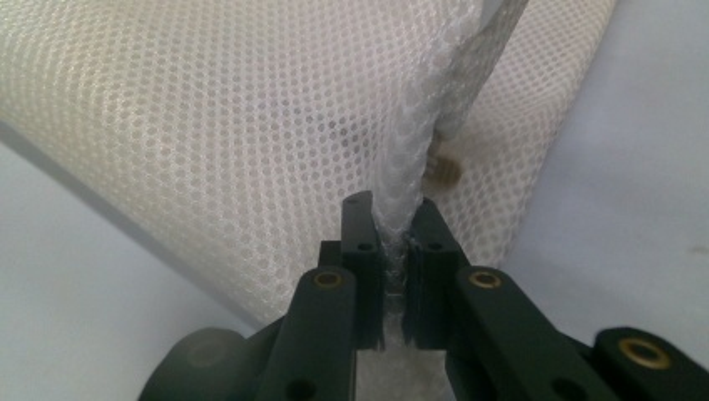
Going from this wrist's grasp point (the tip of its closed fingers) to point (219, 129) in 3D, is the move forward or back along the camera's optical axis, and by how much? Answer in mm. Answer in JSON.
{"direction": "forward", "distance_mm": 32}

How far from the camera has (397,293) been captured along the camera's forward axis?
88 mm

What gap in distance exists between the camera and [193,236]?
4.35 inches

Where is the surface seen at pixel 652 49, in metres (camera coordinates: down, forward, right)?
(-0.067, 0.160, 0.133)

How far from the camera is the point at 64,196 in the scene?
5.45 inches

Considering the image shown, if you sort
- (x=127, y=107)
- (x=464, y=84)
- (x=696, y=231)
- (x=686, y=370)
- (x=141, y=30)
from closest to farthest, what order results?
1. (x=686, y=370)
2. (x=464, y=84)
3. (x=696, y=231)
4. (x=127, y=107)
5. (x=141, y=30)

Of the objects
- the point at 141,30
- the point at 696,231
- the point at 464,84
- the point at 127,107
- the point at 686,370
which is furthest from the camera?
the point at 141,30

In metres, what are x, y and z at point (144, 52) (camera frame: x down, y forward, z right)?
(-0.068, 0.167, -0.097)

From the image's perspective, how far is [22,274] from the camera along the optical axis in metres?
0.12

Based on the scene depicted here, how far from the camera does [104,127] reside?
14.0 centimetres

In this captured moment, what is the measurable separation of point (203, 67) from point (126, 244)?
0.09m

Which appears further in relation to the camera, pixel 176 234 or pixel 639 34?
pixel 639 34

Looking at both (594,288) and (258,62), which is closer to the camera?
(594,288)

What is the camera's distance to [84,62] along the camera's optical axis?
6.40 inches

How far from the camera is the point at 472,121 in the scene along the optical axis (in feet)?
0.45

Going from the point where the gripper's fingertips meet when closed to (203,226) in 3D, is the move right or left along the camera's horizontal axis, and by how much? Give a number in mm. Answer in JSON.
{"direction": "left", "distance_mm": 56}

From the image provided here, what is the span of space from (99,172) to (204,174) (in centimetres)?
4.0

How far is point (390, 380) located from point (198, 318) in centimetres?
6.4

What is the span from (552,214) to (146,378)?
0.14m

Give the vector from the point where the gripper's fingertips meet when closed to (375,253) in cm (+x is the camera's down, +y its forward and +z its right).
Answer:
(0.5, -3.5, -0.4)

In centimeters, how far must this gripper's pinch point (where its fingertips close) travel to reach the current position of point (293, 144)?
5.2

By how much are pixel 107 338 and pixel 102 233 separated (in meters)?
0.04

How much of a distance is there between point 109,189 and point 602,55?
0.681ft

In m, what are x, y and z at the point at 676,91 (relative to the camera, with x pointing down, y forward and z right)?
(-0.045, 0.147, 0.131)

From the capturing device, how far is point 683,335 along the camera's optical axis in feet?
0.34

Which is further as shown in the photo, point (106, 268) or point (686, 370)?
point (106, 268)

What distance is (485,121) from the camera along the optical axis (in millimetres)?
137
